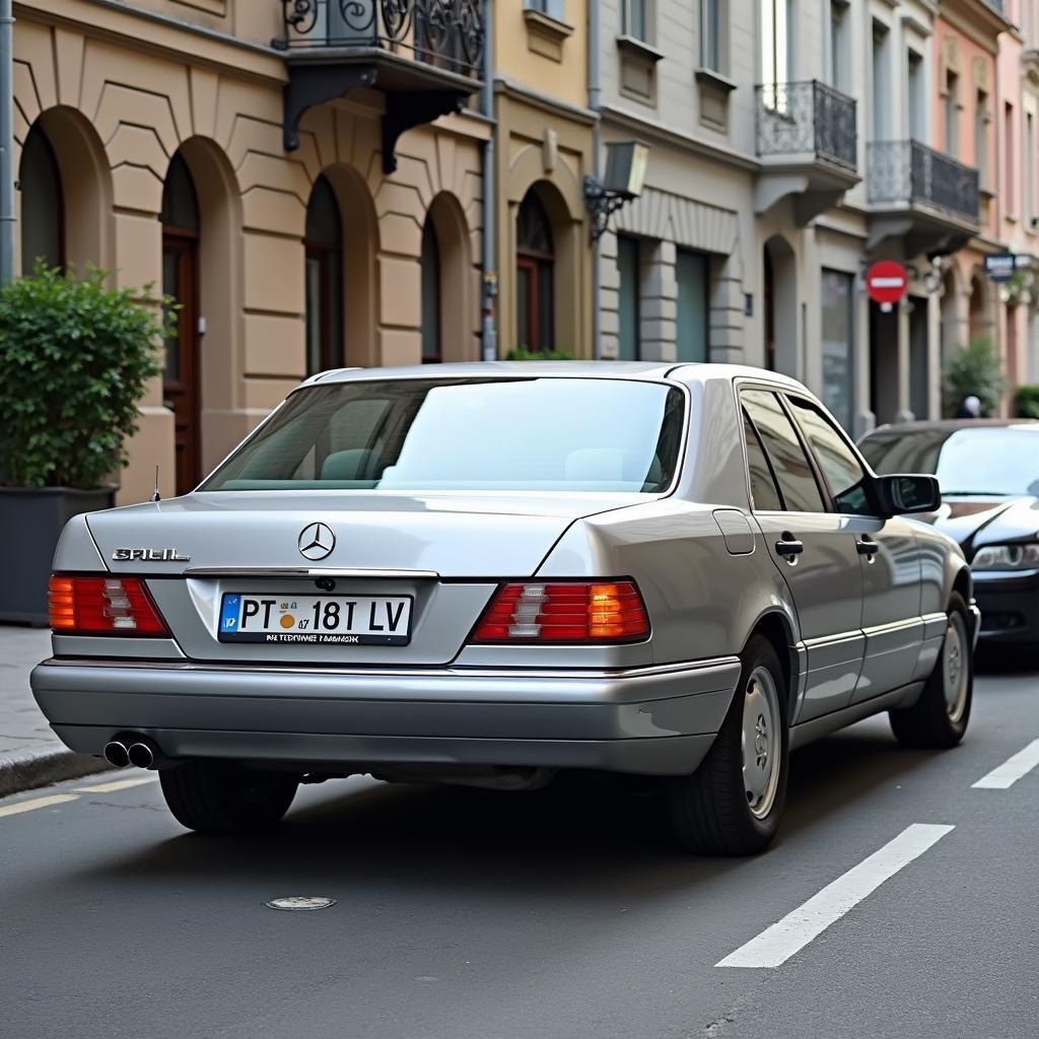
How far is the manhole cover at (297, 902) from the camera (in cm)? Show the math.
Edge pixels: (267, 903), (334, 903)
Real span ≈ 18.7 cm
Span in the image = 334 - 267 = 67 px
Focal length ≈ 2170 px
Depth = focal length * real span / span in the image = 2170 * 18.7 / 67 = 605.7 cm
